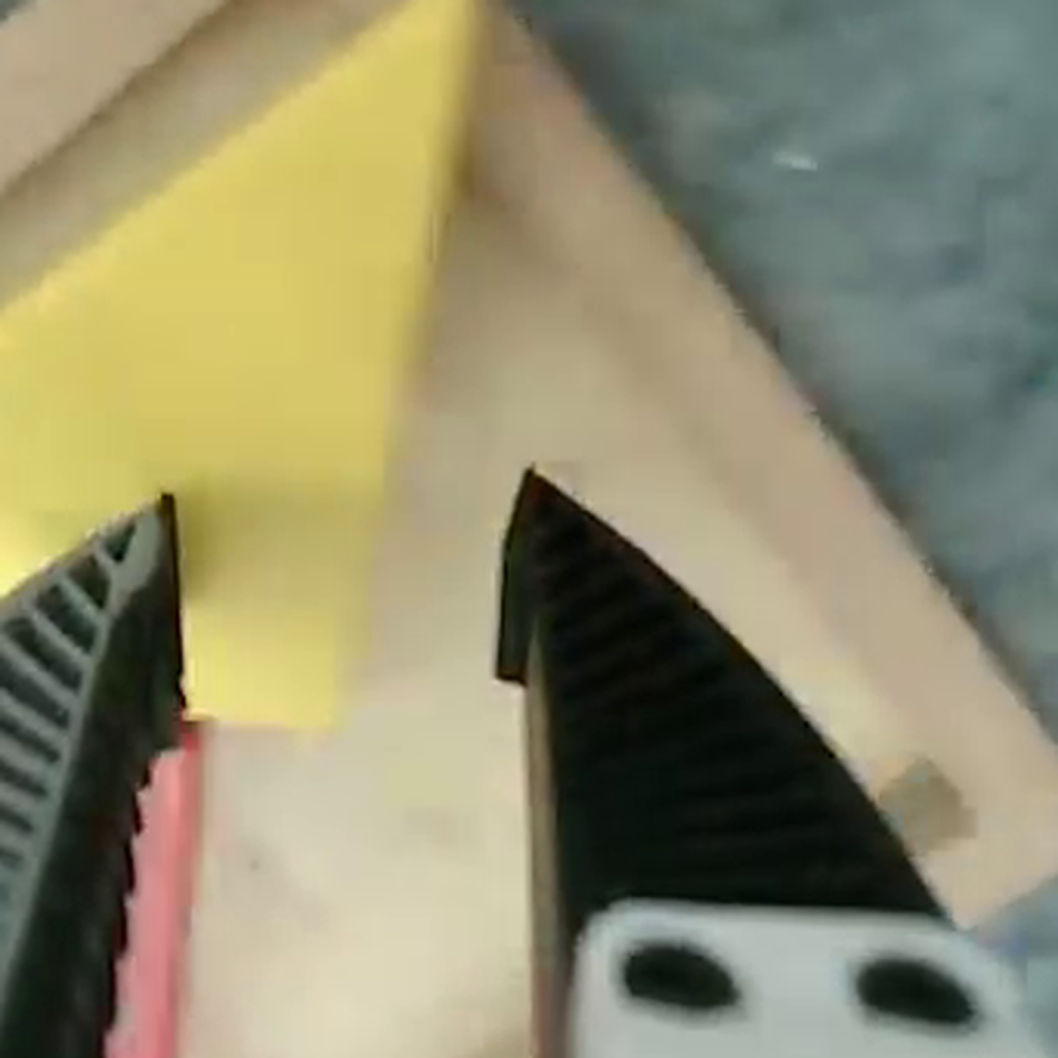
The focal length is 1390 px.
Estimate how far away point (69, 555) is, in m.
0.114
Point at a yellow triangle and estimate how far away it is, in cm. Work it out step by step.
Position in the image: (215, 360)
Endpoints: (22, 299), (336, 713)
Size in the image = √((336 − 22)² + (713 − 299)²) = 520 px
True size ≈ 4.7 cm
Distance = focal length × true size / size in the image = 1390 × 4.7 / 520 = 12.6 cm
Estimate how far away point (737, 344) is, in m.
0.123
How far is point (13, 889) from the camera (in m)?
0.083
